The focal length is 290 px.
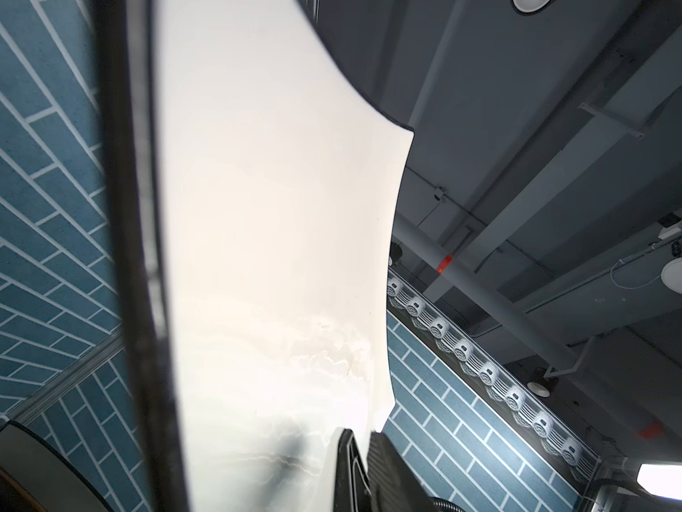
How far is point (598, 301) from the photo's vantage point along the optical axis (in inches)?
84.56

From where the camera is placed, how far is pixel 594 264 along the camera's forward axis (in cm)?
222.4

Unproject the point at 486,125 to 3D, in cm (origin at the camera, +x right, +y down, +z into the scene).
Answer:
(110.1, -92.6, 246.4)

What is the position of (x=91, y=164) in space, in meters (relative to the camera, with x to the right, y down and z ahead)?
(-0.384, -0.131, 0.406)

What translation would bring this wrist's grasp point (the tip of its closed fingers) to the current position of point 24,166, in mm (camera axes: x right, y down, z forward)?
(-408, -171, 253)

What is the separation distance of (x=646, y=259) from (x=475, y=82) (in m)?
1.473

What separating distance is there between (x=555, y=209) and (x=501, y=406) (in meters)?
2.245

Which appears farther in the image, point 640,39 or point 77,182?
point 640,39

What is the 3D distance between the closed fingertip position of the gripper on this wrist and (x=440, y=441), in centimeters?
73.4

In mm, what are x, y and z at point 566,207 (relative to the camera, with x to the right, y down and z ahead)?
(1681, -328, 2445)

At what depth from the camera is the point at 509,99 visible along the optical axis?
226.3 centimetres

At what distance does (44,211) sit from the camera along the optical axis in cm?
38.4

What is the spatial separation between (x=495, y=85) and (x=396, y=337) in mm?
2180

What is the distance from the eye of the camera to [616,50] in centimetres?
183.7

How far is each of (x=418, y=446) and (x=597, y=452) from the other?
46.1 cm

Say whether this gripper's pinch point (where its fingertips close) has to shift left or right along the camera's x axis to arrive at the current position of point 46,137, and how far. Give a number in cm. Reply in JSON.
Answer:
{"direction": "left", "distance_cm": 37.8}

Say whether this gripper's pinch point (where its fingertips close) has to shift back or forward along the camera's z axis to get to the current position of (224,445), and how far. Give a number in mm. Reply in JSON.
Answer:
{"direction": "back", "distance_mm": 18}

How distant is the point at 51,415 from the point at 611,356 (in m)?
3.208

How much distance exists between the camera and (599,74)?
1.933 m

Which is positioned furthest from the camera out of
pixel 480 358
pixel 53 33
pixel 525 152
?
pixel 525 152

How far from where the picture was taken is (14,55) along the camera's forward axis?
291 millimetres

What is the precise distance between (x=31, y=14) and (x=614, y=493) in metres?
1.243

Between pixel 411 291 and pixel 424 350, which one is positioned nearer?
pixel 424 350

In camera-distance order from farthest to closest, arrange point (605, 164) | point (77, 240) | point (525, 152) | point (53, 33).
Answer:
point (525, 152)
point (605, 164)
point (77, 240)
point (53, 33)

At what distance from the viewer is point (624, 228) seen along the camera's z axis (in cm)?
230.5

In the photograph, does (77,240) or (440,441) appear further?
(440,441)

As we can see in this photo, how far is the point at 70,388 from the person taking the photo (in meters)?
0.577
